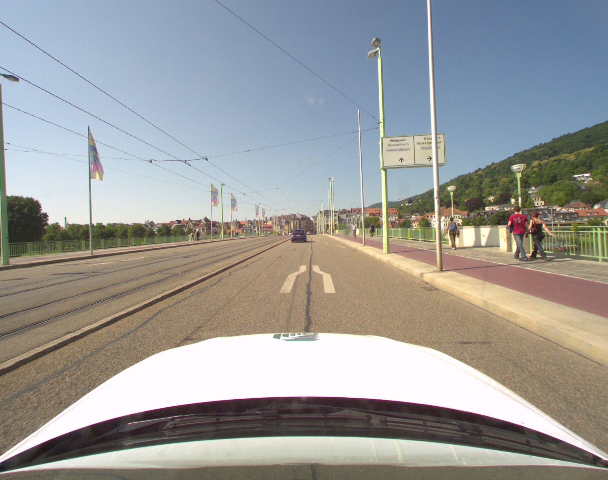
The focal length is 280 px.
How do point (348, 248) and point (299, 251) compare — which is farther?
point (348, 248)

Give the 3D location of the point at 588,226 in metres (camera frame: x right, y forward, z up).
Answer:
(8.58, 8.84, 0.42)

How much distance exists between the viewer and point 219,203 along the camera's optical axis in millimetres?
47643

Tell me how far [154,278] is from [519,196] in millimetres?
13928

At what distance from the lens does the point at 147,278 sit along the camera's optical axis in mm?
8720

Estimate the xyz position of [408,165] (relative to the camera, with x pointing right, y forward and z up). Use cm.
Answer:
(494, 1345, 354)

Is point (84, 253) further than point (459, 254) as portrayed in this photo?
Yes

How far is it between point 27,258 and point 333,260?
2140cm

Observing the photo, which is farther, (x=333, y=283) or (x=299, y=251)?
(x=299, y=251)

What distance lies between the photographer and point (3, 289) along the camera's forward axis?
761 cm

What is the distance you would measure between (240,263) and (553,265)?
10.8 meters

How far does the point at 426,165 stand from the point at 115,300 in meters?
13.7

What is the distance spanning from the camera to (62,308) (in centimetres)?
534

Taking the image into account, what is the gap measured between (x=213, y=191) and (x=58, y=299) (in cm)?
4323

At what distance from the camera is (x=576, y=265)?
8.20 m

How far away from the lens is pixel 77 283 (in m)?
8.12

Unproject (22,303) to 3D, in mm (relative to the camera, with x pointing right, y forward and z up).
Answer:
(-6096, 5851, -1346)

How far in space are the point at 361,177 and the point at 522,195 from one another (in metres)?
10.3

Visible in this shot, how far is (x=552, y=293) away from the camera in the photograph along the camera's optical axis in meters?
5.37

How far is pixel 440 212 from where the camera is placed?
842cm

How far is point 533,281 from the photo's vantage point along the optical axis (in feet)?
21.3

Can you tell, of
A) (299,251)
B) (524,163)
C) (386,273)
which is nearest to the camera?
(386,273)

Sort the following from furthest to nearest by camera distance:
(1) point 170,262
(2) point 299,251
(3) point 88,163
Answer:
(3) point 88,163 > (2) point 299,251 > (1) point 170,262
